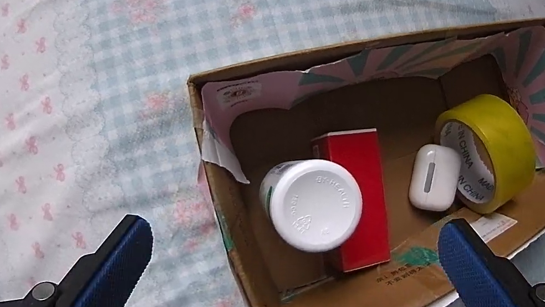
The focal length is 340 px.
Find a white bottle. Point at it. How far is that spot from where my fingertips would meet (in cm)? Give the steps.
Where the fingertips would meet: at (296, 212), depth: about 13.1 cm
White bottle: at (310, 200), depth: about 17.1 cm
Forward = object depth - fingertip depth = 17.1 - 13.1 = 4.0 cm
Right of the fingertips: about 0.7 cm
Down from the fingertips: about 0.4 cm
Straight-line distance = sqrt(forward^2 + right^2 + down^2) = sqrt(4.0^2 + 0.7^2 + 0.4^2) = 4.1 cm
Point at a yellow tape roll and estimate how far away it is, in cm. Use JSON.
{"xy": [485, 120], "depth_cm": 23.1}
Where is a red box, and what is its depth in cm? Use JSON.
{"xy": [353, 150], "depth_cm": 24.8}
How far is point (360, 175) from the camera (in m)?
0.246
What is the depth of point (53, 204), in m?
0.234
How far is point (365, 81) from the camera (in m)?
0.284
